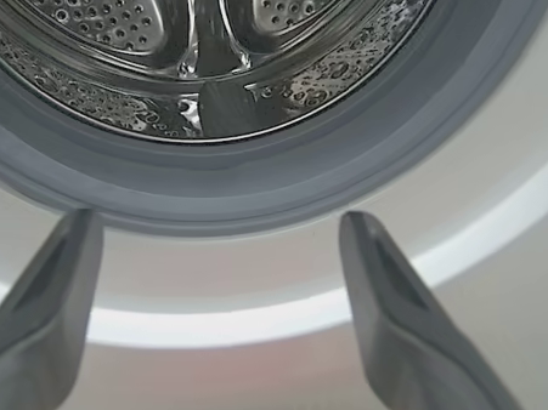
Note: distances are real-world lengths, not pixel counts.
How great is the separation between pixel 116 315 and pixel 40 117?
131mm

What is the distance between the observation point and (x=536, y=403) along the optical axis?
49.2 centimetres

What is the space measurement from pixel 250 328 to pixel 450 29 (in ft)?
0.693

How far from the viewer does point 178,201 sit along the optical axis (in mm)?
328

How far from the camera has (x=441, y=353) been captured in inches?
2.93

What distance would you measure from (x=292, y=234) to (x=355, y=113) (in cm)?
8.0

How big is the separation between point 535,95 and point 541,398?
0.279m

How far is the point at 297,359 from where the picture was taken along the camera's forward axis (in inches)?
15.61

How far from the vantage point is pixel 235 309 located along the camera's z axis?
381mm

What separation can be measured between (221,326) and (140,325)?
0.166 feet

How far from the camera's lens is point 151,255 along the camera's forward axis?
350 mm

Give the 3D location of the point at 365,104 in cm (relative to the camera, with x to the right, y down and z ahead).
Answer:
(5.2, -5.6, 33.5)

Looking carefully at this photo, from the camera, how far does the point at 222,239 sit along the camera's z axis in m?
0.350

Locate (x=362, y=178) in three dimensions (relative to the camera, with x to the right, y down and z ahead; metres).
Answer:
(0.049, -0.014, 0.331)

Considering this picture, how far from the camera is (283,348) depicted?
38.6 centimetres

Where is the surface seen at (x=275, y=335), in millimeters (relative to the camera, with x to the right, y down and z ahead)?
(1, 83, 380)

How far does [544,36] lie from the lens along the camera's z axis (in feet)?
0.991
